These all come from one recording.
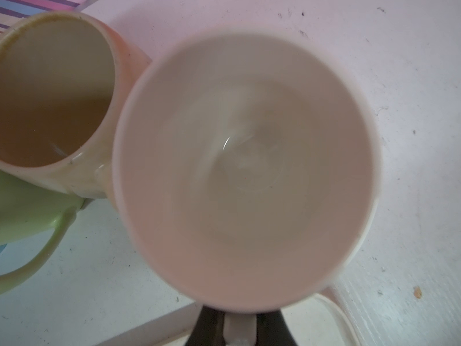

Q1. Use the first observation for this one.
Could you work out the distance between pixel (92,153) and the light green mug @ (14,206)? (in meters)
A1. 0.079 m.

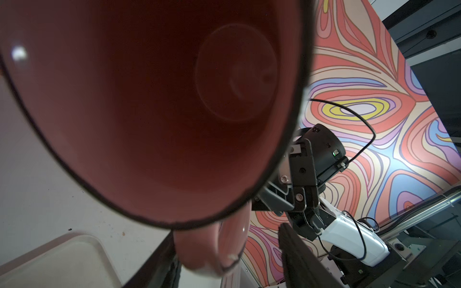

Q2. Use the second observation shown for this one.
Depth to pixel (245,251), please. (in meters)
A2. 0.729 m.

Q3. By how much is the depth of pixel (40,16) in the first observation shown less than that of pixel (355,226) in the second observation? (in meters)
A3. 0.191 m.

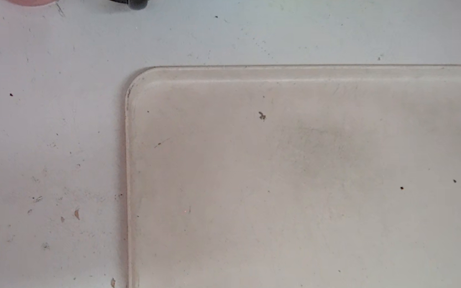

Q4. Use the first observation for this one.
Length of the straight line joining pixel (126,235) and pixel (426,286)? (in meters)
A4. 0.243 m.

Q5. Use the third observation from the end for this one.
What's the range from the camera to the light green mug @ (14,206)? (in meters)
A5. 0.126 m.

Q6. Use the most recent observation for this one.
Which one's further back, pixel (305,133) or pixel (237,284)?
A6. Pixel (305,133).

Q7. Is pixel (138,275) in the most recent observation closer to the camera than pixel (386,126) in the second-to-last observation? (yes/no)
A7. Yes.

